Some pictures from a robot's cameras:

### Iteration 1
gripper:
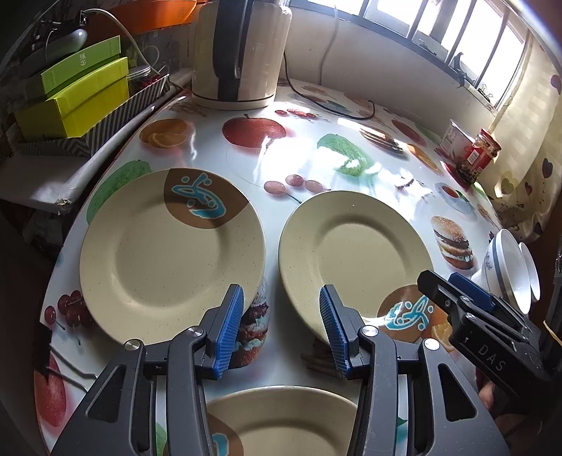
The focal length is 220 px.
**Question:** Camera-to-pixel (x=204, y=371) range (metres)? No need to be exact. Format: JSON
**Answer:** {"answer_m": 0.06}

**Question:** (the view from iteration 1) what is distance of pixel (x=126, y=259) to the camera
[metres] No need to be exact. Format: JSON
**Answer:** {"answer_m": 0.13}

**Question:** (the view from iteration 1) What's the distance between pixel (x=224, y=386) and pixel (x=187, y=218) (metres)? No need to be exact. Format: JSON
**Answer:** {"answer_m": 0.13}


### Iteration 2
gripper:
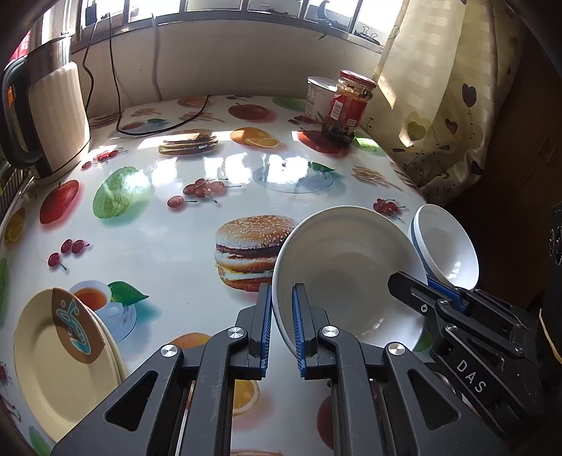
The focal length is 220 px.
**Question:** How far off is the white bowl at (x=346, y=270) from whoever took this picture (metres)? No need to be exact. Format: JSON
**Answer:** {"answer_m": 0.15}

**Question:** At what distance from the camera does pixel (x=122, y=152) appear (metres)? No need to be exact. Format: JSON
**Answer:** {"answer_m": 0.25}

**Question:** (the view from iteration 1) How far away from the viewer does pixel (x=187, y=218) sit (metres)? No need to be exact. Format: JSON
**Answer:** {"answer_m": 0.16}

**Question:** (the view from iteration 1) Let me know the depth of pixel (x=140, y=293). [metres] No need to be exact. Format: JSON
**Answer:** {"answer_m": 0.12}

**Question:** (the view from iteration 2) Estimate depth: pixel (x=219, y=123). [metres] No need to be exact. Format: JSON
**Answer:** {"answer_m": 0.33}

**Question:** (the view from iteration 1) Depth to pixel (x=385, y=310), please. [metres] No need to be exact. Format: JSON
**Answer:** {"answer_m": 0.15}

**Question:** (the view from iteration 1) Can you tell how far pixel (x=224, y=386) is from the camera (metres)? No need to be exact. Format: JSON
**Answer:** {"answer_m": 0.11}

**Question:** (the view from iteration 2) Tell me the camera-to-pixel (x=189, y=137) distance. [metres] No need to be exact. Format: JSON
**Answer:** {"answer_m": 0.29}

